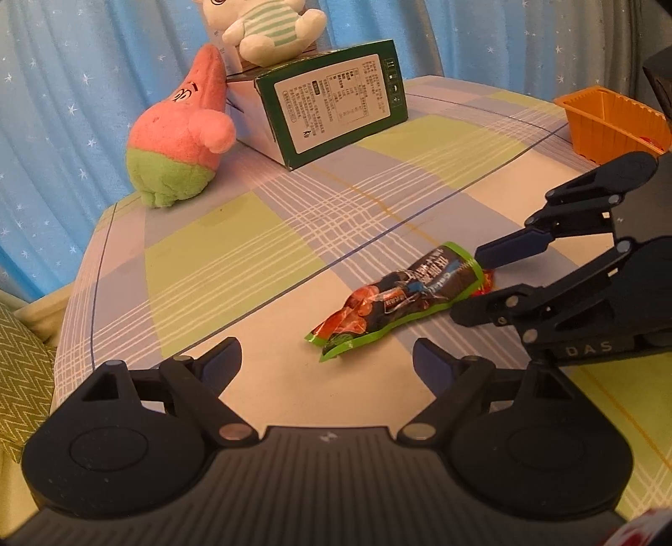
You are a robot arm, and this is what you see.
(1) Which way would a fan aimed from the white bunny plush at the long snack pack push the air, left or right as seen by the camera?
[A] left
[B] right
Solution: B
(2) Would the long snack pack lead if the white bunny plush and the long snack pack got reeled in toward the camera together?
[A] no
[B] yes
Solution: B
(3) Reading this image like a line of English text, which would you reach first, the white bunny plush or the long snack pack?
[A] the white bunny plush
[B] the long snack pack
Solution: A
